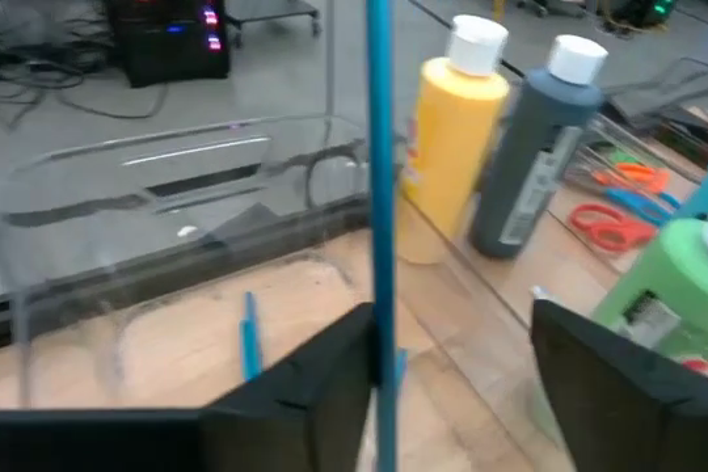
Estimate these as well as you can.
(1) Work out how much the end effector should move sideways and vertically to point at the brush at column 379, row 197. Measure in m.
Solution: 0.017 left, 0.032 up
